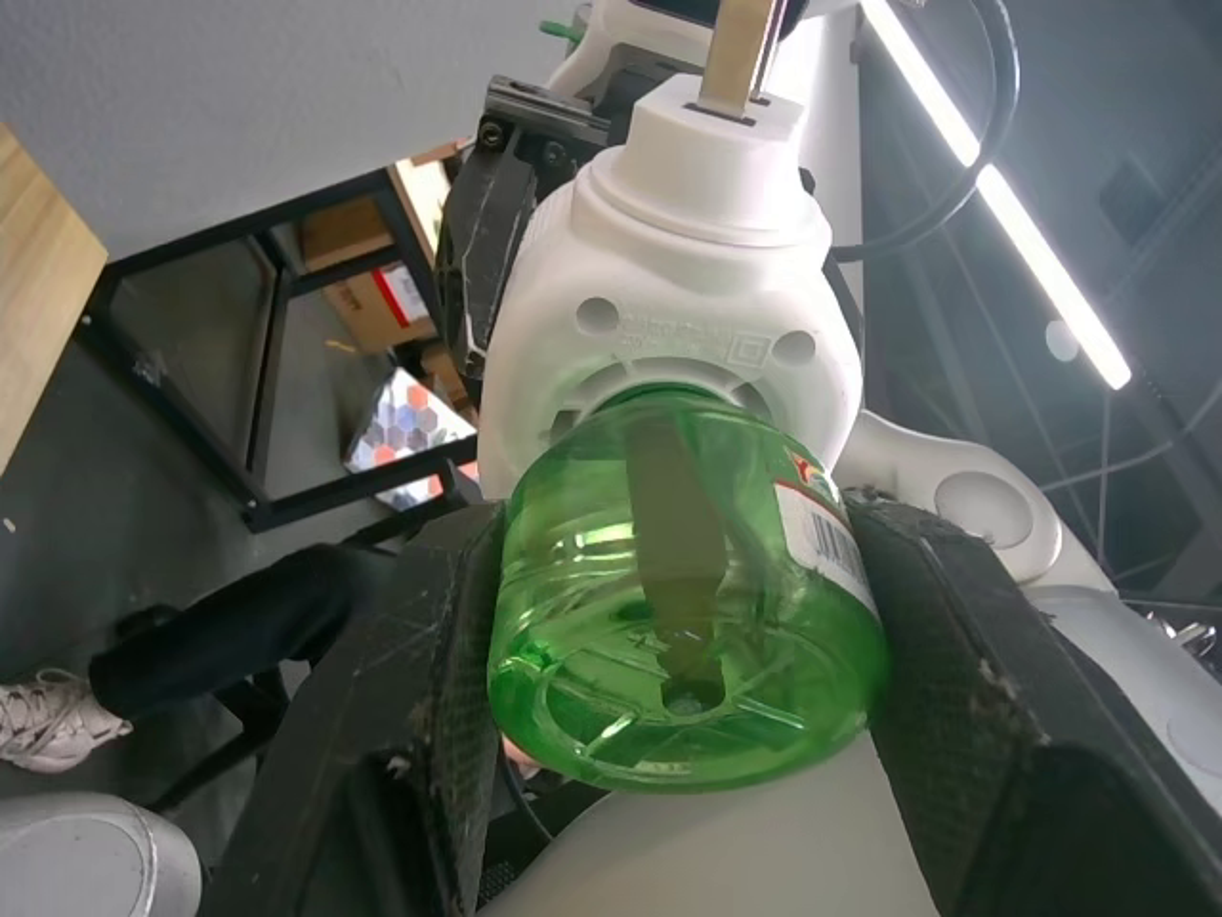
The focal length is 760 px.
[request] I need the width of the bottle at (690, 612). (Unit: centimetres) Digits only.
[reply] 4
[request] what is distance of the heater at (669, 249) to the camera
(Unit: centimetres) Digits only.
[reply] 9
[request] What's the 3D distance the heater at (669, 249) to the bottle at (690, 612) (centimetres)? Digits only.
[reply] 4
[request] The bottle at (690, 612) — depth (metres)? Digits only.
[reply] 0.07
